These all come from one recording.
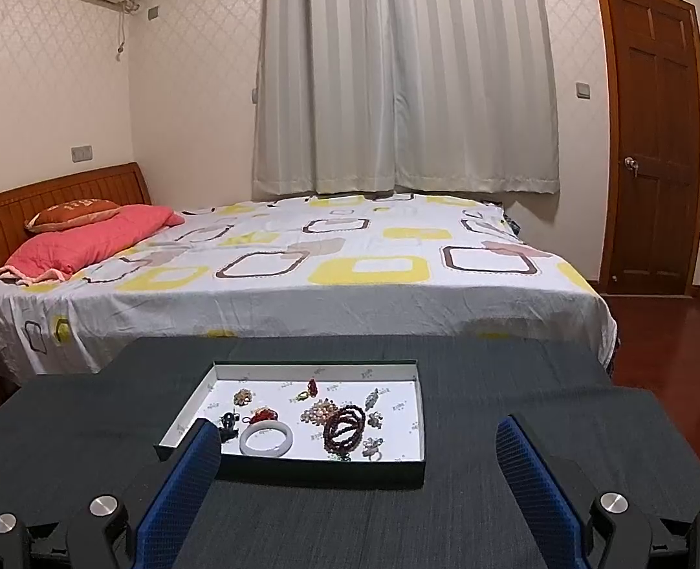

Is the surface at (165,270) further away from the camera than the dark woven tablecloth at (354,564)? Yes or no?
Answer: yes
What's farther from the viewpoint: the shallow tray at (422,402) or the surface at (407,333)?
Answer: surface at (407,333)
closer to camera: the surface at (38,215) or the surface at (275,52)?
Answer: surface at (38,215)
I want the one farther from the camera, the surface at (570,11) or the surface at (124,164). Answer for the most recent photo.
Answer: surface at (124,164)
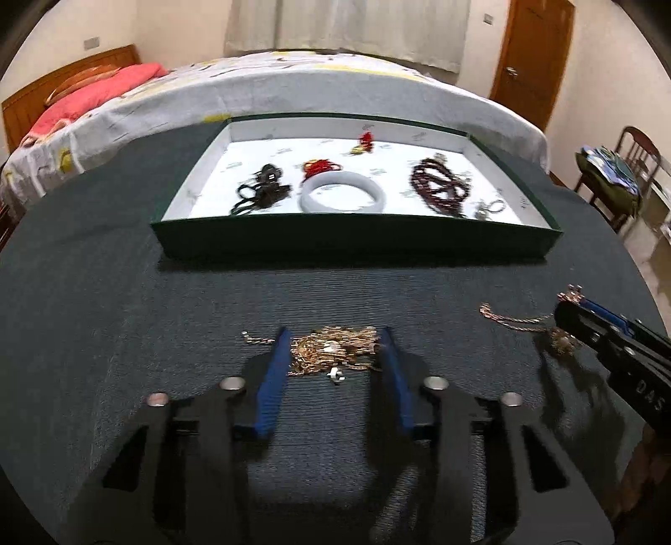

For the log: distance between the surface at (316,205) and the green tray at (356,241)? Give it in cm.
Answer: 5.5
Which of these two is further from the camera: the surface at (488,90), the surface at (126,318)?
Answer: surface at (488,90)
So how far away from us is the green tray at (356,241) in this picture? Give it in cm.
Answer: 15.6
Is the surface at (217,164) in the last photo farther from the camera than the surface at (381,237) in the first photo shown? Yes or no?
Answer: no
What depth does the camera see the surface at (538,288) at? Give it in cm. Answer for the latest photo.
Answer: 16.5
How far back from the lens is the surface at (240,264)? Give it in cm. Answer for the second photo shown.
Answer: 15.8
